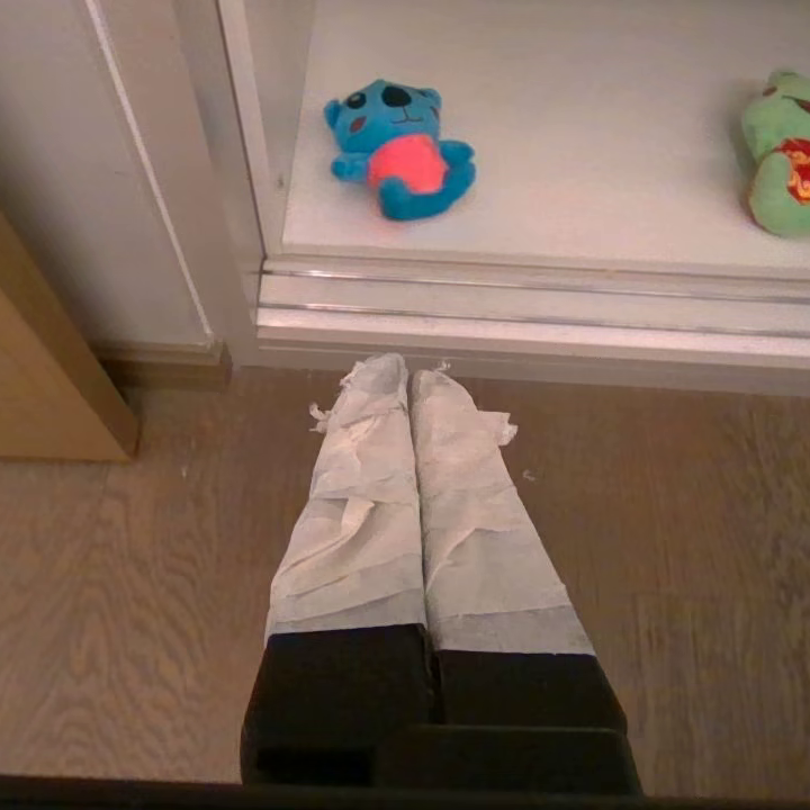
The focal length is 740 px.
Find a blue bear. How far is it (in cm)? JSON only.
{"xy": [398, 159], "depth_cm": 71.4}
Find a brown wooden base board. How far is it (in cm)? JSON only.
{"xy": [143, 363], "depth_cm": 74.9}
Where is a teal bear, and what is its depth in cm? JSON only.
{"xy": [803, 125], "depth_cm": 71.4}
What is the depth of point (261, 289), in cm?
75.2
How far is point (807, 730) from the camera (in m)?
0.625
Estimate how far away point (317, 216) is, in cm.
77.9
